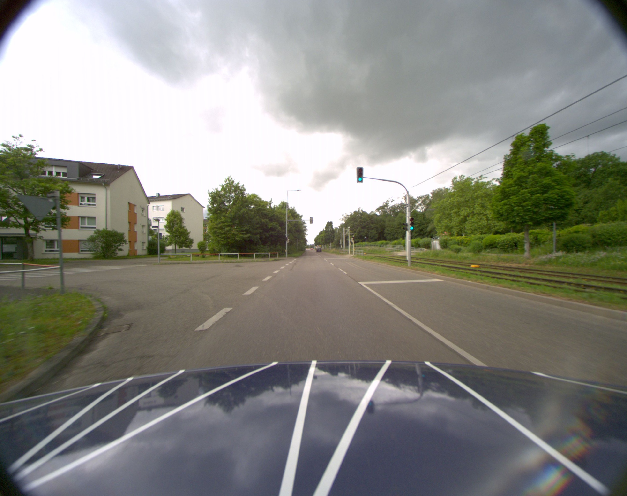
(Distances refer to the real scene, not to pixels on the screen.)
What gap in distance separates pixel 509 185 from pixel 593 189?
75001 millimetres

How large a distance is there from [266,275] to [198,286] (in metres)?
4.02

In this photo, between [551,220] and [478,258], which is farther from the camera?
[478,258]

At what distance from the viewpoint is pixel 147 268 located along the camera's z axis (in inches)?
696

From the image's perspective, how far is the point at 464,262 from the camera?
69.7 ft

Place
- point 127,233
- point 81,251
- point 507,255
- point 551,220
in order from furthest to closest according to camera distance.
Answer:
1. point 127,233
2. point 81,251
3. point 507,255
4. point 551,220

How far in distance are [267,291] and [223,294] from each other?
5.23 feet

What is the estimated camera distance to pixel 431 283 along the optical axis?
365 inches

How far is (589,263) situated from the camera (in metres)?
12.4

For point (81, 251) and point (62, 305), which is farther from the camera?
point (81, 251)

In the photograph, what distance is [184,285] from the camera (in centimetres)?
1011

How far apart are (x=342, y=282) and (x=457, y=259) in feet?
62.0

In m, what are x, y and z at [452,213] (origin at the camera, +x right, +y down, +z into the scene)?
(36.83, -9.88, 59.01)

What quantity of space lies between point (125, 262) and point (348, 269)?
22112 millimetres

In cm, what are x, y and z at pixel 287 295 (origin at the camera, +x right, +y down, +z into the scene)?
(-95, 157, 774)

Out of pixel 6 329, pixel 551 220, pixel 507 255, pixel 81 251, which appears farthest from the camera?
pixel 81 251

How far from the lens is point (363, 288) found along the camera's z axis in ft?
28.4

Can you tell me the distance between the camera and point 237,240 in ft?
99.3

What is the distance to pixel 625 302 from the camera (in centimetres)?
600

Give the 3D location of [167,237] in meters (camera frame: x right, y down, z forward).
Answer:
(-28.73, -2.45, 43.11)

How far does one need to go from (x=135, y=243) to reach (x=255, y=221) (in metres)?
18.9

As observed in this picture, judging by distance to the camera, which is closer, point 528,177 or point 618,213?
point 528,177

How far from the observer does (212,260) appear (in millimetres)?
26014
